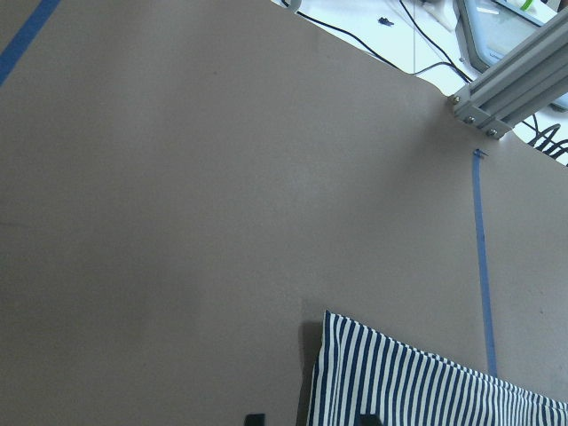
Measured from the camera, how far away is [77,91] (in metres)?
0.27

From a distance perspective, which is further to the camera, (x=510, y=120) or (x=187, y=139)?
(x=510, y=120)

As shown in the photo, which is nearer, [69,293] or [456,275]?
[69,293]

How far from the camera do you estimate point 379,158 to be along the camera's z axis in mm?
370

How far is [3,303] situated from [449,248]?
1.074ft

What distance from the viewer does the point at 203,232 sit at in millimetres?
268

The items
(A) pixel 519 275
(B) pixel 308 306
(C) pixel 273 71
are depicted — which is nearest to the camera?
(B) pixel 308 306

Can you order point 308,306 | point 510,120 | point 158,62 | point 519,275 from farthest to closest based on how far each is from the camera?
point 510,120
point 519,275
point 158,62
point 308,306

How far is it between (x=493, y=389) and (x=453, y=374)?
0.04 m

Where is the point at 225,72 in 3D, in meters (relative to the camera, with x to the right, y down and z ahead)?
(-0.047, -0.114, 0.330)

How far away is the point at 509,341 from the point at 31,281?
0.36 meters

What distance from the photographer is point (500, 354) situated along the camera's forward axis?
1.119 ft

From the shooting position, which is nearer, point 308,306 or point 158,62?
point 308,306

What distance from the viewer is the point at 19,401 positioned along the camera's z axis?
0.636 feet

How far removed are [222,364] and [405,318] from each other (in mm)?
147

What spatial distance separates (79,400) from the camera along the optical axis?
20.4 centimetres

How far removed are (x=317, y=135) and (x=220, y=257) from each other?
0.14 metres

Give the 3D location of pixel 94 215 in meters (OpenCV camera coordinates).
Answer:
(-0.111, 0.000, 0.242)

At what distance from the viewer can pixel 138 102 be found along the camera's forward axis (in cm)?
28.5

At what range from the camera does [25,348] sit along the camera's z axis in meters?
0.20

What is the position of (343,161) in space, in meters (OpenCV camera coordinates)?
(0.050, -0.045, 0.349)

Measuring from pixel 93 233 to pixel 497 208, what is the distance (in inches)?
14.68

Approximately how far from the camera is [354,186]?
343 mm
